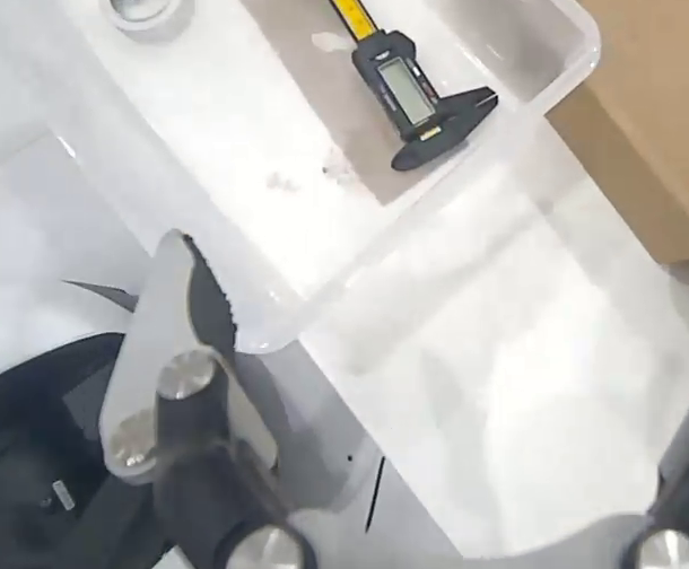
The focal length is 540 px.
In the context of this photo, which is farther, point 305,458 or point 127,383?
point 305,458

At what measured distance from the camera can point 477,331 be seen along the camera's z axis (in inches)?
11.63

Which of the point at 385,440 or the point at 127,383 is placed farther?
the point at 385,440

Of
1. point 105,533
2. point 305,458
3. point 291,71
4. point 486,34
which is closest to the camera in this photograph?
point 105,533

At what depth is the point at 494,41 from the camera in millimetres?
282

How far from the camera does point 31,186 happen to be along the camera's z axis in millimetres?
1141

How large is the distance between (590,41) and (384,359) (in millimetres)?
191

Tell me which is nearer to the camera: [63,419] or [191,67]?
[191,67]

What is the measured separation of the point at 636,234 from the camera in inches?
10.96

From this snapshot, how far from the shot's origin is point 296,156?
1.039 feet

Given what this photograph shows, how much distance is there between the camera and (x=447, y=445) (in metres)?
0.294

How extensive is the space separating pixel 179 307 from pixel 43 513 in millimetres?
838

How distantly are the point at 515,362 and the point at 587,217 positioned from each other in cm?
9.2

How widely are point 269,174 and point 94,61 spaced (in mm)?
126

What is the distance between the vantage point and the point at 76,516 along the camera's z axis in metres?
0.819

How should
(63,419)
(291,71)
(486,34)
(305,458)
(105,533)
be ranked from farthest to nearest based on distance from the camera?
1. (305,458)
2. (63,419)
3. (291,71)
4. (486,34)
5. (105,533)

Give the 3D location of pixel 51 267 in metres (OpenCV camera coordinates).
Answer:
(-0.533, -0.038, 1.134)

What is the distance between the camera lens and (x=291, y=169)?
1.039 ft

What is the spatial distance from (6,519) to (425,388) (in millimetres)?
717

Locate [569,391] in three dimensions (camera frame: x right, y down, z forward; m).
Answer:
(0.121, 0.060, 0.285)

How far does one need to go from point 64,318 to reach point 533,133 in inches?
26.99

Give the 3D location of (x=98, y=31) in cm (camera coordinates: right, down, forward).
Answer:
(-14.7, -15.1, 34.1)

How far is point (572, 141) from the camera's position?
281 mm
